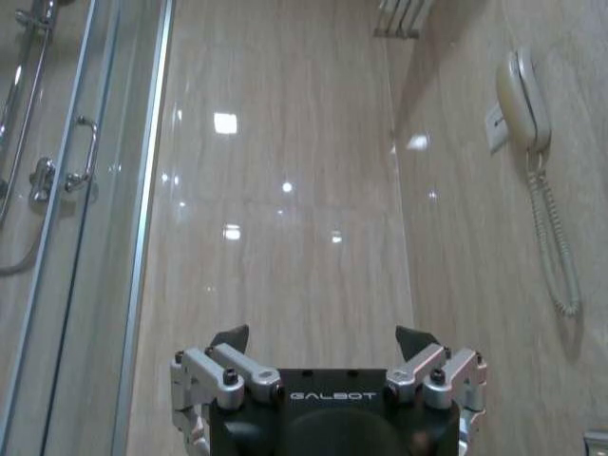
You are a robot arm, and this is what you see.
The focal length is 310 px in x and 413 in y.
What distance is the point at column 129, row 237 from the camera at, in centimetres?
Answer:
106.7 centimetres.
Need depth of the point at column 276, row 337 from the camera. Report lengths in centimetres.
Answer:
114.9 centimetres.
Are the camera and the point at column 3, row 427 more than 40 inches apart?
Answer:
No.
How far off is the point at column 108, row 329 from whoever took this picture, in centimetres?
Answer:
89.4 centimetres.
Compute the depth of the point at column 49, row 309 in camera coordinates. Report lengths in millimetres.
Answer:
671 millimetres.
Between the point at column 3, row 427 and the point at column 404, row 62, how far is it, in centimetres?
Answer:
160.4 centimetres.
